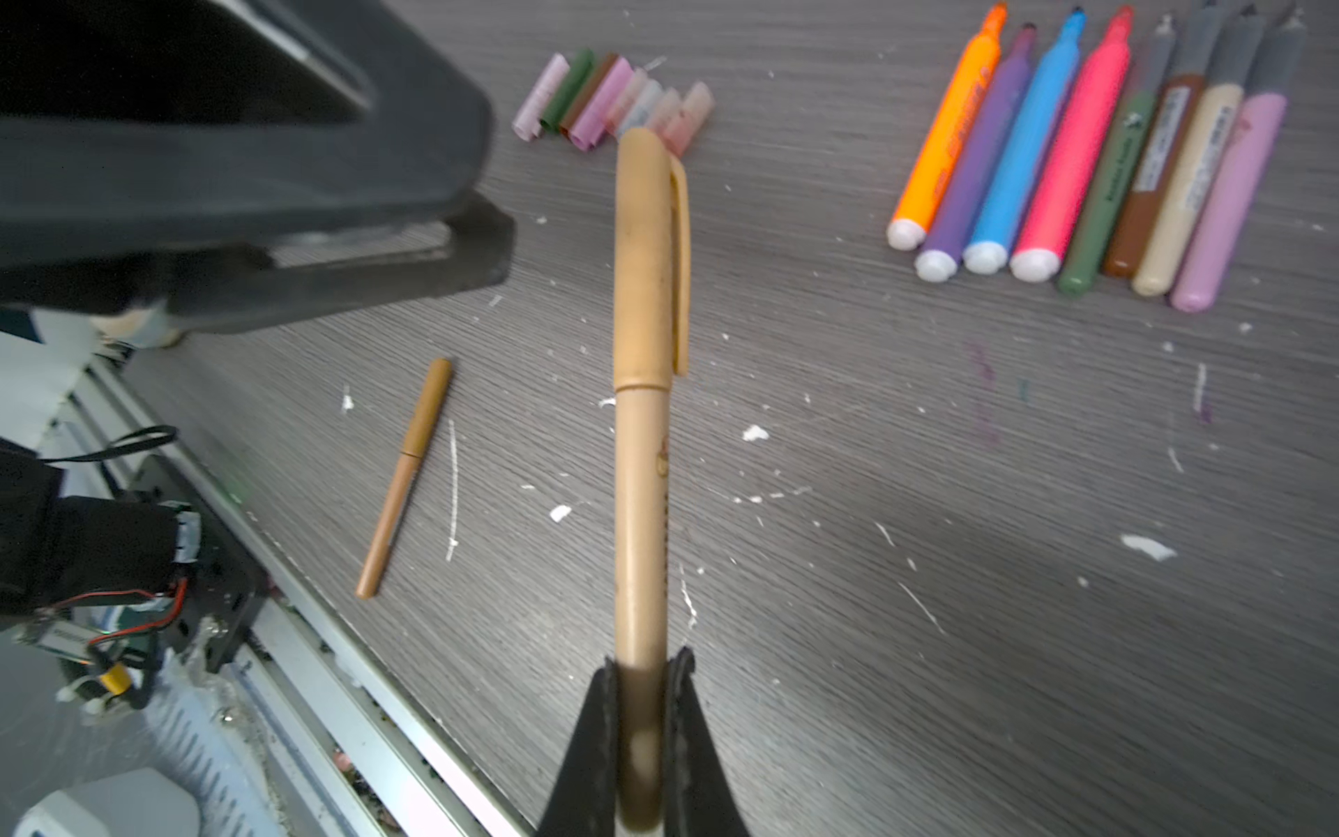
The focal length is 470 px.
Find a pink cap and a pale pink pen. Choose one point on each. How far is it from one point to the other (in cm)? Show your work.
Pink cap: at (588, 129), depth ≈ 29.5 cm
Pale pink pen: at (527, 129), depth ≈ 31.8 cm
Difference across the image ≈ 4.6 cm
Depth difference = 31.8 − 29.5 = 2.3 cm
Total distance = √(difference across the image² + depth difference²) = √(4.6² + 2.3²) = 5.1 cm
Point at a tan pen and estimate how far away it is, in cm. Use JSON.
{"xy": [439, 373], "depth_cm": 28.8}
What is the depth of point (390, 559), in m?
0.28
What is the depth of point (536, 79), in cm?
34.4
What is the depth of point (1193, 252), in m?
0.17
